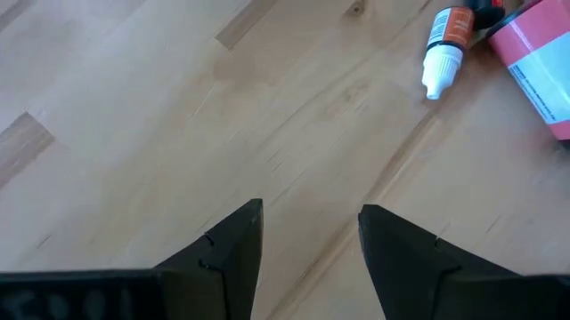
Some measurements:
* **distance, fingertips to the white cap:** 106 mm
